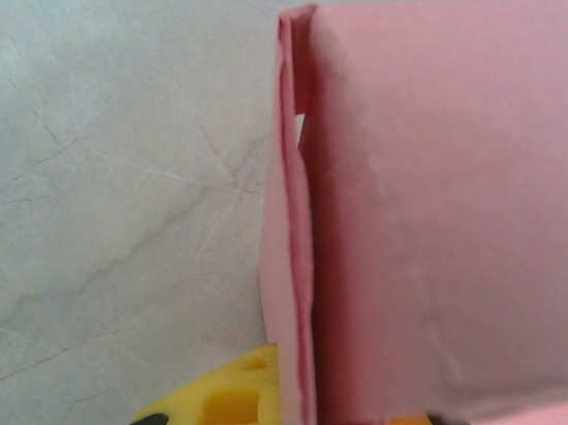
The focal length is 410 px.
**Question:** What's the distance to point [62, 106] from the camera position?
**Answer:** About 0.127 m.

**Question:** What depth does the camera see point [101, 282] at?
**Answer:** About 0.120 m.

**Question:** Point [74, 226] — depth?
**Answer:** About 0.121 m.

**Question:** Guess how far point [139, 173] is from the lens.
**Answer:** About 0.129 m.

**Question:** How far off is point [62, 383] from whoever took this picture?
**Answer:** About 0.113 m.

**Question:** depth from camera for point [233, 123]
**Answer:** About 0.139 m.

